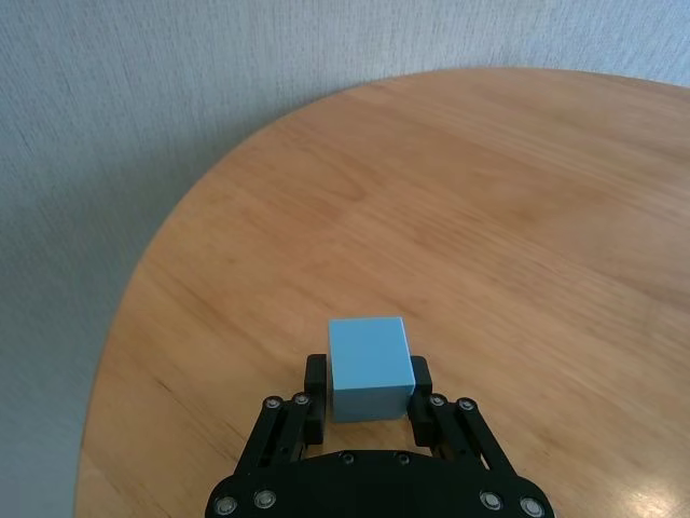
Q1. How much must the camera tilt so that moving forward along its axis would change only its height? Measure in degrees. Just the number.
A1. 44

